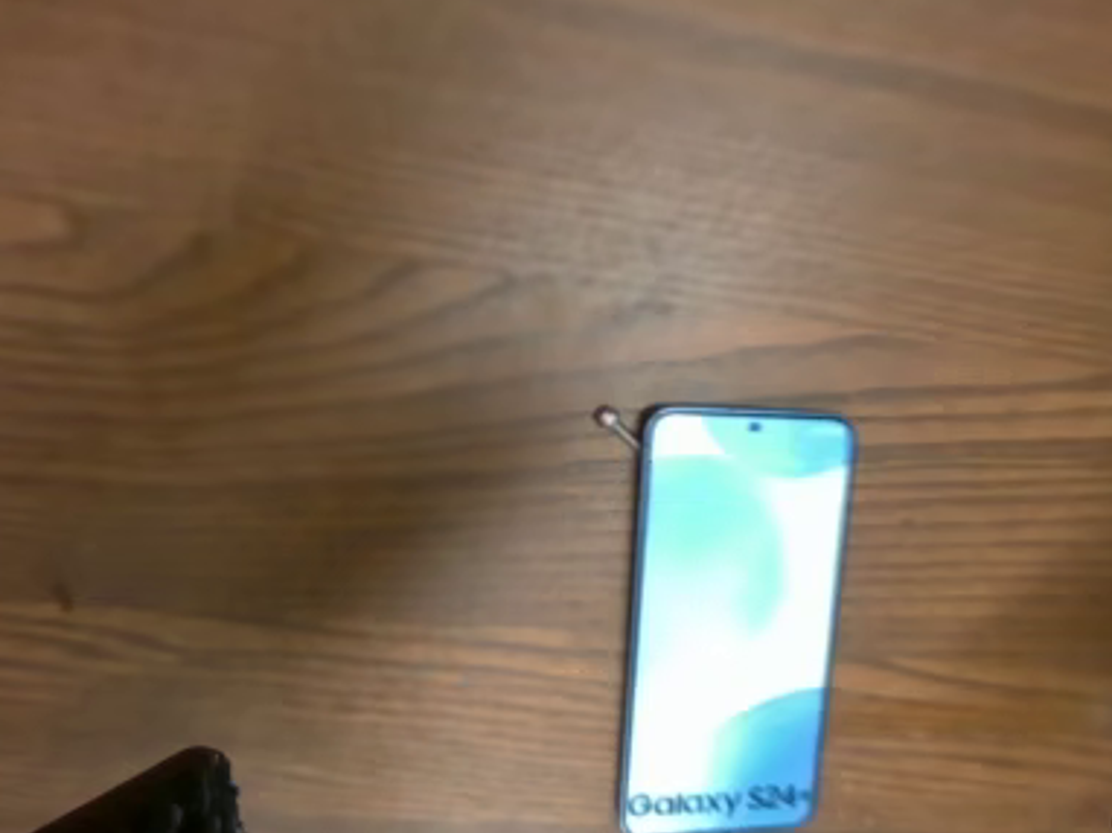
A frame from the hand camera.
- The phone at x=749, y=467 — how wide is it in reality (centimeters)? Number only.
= 7.5
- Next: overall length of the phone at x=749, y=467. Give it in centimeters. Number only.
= 15.7
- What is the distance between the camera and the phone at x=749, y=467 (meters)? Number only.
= 0.326
